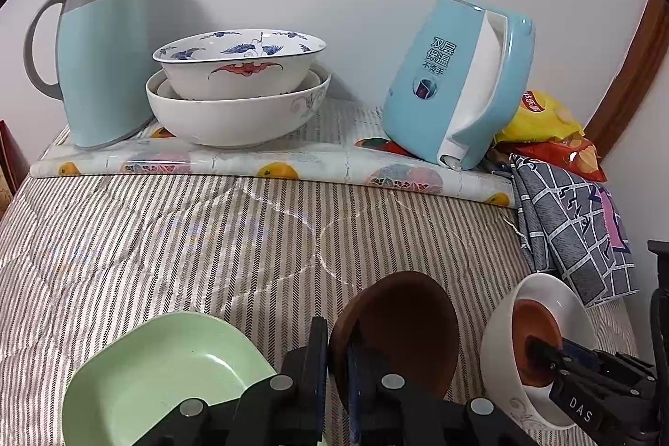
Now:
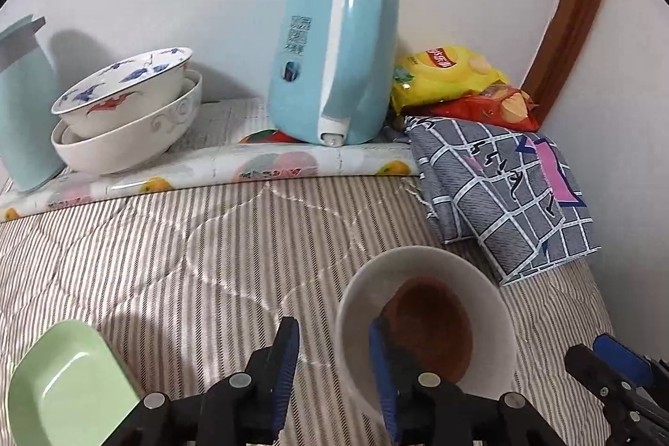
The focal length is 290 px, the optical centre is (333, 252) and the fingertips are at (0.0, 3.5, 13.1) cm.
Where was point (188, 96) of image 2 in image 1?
[325, 85]
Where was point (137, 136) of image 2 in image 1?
[270, 113]
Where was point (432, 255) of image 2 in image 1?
[554, 283]
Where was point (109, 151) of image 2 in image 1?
[230, 120]
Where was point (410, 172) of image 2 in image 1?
[508, 205]
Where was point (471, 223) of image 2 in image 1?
[561, 258]
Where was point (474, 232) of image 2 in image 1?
[561, 266]
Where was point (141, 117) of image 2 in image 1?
[283, 93]
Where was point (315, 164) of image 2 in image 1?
[441, 183]
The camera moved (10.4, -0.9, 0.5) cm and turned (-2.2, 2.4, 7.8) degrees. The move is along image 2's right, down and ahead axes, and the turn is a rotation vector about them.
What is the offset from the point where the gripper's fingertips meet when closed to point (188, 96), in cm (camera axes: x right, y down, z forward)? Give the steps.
Same point in image 1: (325, 85)
Lens distortion: too large to triangulate
Depth by eye ≈ 23.1 cm
Right of the camera ≈ -14.5 cm
Down from the camera ≈ -15.6 cm
From the fingertips = (right, down, depth) - fingertips = (-14.5, -15.6, 23.1) - (0.0, 3.5, 13.1) = (-14.5, -19.1, 10.0) cm
Is that point where the fingertips would close? no
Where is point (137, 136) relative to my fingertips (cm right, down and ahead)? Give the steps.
Same point in image 1: (270, 113)
Lens distortion: too large to triangulate
Depth by eye ≈ 20.4 cm
Right of the camera ≈ -18.0 cm
Down from the camera ≈ -10.6 cm
From the fingertips = (right, down, depth) - fingertips = (-18.0, -10.6, 20.4) - (0.0, 3.5, 13.1) = (-18.0, -14.1, 7.3) cm
Is that point where the fingertips would close? no
